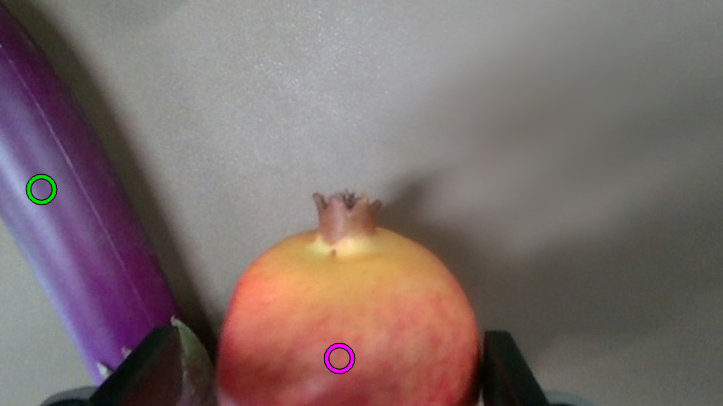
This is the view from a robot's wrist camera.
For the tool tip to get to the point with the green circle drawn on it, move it four inches to the left, two inches up and one inch forward.
